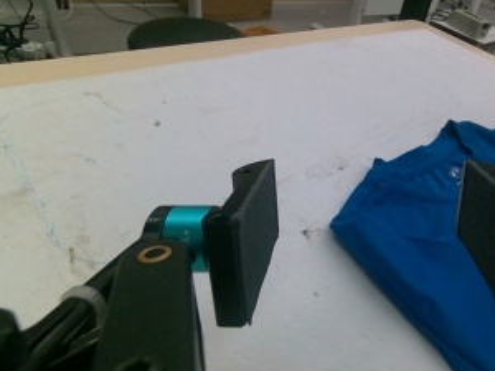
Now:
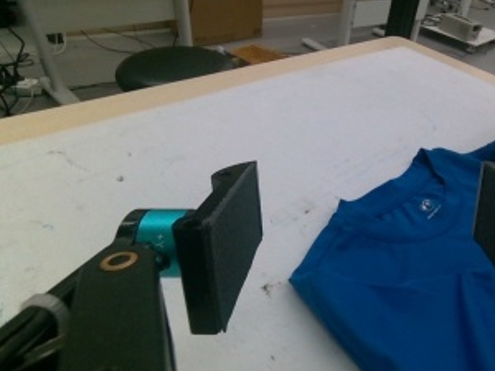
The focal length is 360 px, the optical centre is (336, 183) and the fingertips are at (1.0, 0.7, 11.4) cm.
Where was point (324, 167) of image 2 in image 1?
[355, 130]
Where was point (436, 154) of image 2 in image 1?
[464, 126]
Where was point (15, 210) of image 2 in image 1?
[57, 142]
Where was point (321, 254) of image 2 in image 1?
[358, 206]
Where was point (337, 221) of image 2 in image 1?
[373, 177]
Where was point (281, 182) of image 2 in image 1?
[314, 140]
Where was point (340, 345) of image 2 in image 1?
[378, 288]
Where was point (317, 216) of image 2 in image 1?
[351, 173]
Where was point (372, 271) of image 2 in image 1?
[407, 225]
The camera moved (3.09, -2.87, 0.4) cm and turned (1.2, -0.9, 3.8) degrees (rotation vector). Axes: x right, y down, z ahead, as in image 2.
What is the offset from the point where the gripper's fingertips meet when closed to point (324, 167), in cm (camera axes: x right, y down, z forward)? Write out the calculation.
Same point in image 1: (355, 130)
Lens distortion: small
Without the rotation = (355, 130) rotated by (-1.2, 0.9, -3.8) degrees = (357, 136)
Parallax in x = 357 − 324 = 33 px
Pixels from centre = 357 − 336 = 21 px
Depth = (focal length × move right − pixels from centre × move ahead) ÷ parallax = (360 × 3.09 − 21 × 0.4) ÷ 33 = (1112.4 − 8.4) ÷ 33 = 1104 ÷ 33 = 33.5 cm
Right of the camera = (x − centre x) × depth ÷ focal length = (324 − 336) × 33.5 ÷ 360 = -1.1 cm
Down from the camera = (y − centre y) × depth ÷ focal length = (167 − 183) × 33.5 ÷ 360 = -1.5 cm
From the fingertips = (right, down, depth) − fingertips = (-1.1, -1.5, 33.5) − (1.0, 0.7, 11.4) = (-2.1, -2.2, 22.1) cm
Between the fingers? no
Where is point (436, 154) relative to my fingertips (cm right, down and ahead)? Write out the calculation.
Same point in image 1: (464, 126)
Lens distortion: small
Without the rotation = (464, 126) rotated by (-1.2, 0.9, -3.8) degrees = (466, 125)
Parallax in x = 466 − 436 = 30 px
Pixels from centre = 466 − 336 = 130 px
Depth = (focal length × move right − pixels from centre × move ahead) ÷ parallax = (360 × 3.09 − 130 × 0.4) ÷ 30 = (1112.4 − 52) ÷ 30 = 1060.4 ÷ 30 = 35.3 cm
Right of the camera = (x − centre x) × depth ÷ focal length = (436 − 336) × 35.3 ÷ 360 = 9.8 cm
Down from the camera = (y − centre y) × depth ÷ focal length = (154 − 183) × 35.3 ÷ 360 = -2.8 cm
From the fingertips = (right, down, depth) − fingertips = (9.8, -2.8, 35.3) − (1.0, 0.7, 11.4) = (8.8, -3.5, 23.9) cm
Between the fingers? no
